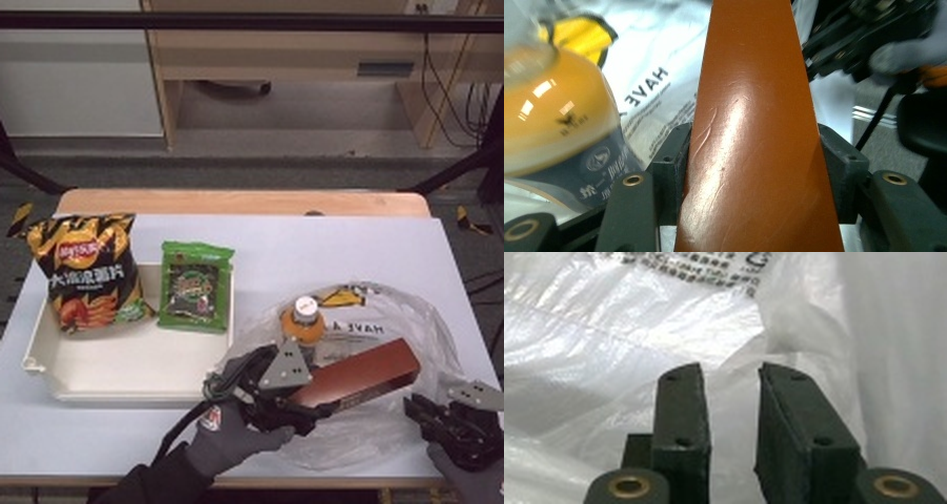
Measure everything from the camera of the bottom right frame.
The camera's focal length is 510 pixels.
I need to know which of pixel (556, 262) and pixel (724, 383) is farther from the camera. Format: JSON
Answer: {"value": "pixel (556, 262)"}
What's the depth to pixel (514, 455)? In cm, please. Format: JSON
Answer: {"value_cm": 15.0}
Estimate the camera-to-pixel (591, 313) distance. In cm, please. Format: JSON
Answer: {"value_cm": 16.7}
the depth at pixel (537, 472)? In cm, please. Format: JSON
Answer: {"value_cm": 14.8}
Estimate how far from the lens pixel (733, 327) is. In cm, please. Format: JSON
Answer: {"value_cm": 16.0}
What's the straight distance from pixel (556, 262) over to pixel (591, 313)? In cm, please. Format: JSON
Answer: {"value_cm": 3.0}
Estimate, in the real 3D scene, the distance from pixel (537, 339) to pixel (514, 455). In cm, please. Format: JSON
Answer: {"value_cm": 3.9}
